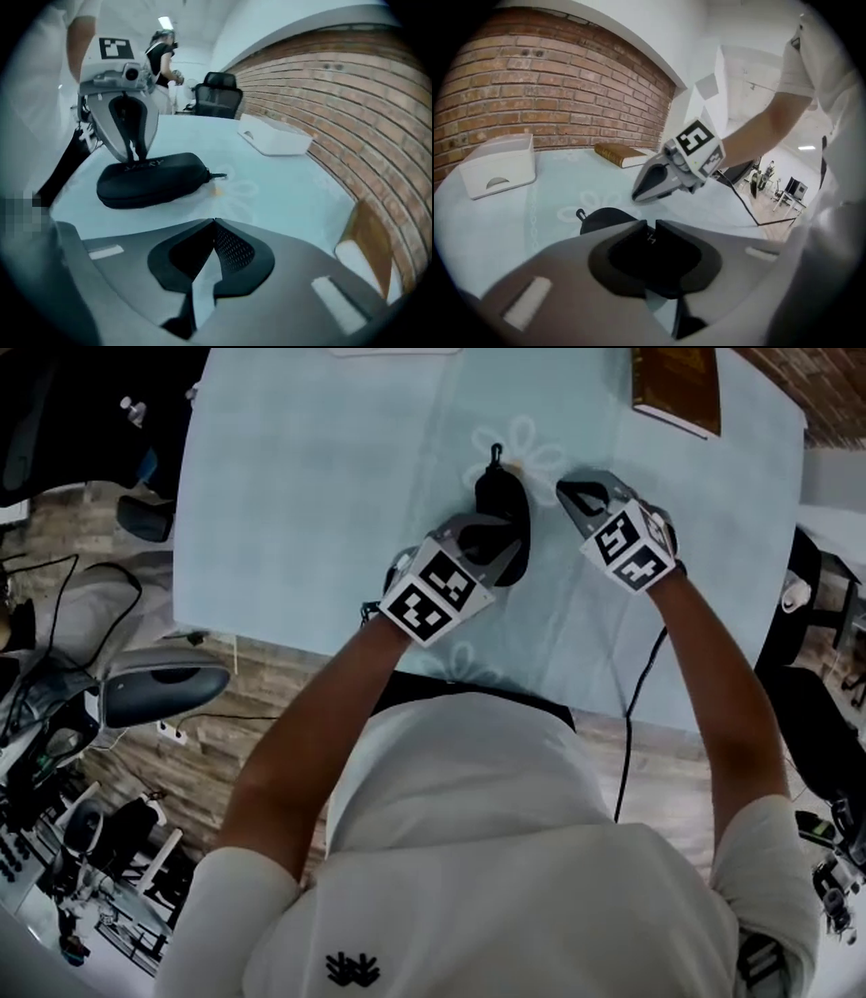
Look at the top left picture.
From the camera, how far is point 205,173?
0.149m

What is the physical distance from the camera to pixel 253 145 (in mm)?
325

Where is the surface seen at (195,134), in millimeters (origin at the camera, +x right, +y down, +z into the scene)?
(-70, -135, 346)

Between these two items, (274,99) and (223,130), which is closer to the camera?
(223,130)

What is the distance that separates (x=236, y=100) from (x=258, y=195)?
3.562 feet

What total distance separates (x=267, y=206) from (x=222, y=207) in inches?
2.99

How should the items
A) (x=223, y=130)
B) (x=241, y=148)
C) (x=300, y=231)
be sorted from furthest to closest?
(x=223, y=130)
(x=241, y=148)
(x=300, y=231)

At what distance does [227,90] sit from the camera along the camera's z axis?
866 mm

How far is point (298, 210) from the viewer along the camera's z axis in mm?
151

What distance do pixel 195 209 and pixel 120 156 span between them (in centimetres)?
11.2

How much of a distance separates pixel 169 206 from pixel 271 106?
33.86 inches

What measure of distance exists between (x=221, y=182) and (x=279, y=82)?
2.705 ft

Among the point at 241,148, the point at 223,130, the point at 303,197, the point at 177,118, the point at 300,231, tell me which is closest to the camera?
the point at 300,231

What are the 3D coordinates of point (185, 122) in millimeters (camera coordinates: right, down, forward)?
(-148, -242, 454)

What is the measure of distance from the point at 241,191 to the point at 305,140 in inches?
13.36

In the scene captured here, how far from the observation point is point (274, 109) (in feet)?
1.966

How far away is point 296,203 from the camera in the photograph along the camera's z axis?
164 millimetres

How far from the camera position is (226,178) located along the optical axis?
197 mm

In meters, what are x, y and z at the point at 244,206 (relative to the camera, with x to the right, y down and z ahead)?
(0.043, 0.051, 0.154)

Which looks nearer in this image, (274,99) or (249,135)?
(249,135)

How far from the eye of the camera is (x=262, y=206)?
155 millimetres

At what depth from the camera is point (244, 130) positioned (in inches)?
14.36

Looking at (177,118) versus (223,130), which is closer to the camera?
(223,130)
